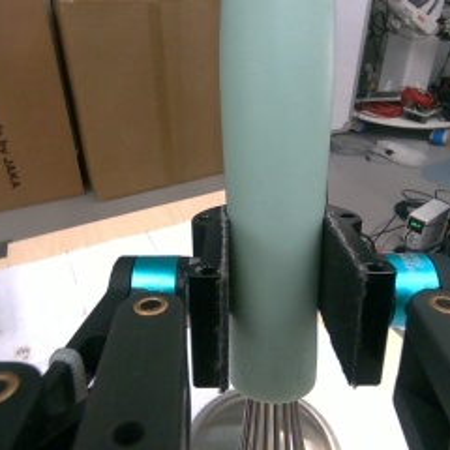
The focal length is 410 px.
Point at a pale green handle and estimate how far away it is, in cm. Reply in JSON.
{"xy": [276, 34], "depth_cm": 7.9}
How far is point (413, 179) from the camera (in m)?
2.171
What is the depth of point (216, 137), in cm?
214.0
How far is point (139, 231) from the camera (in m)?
0.702
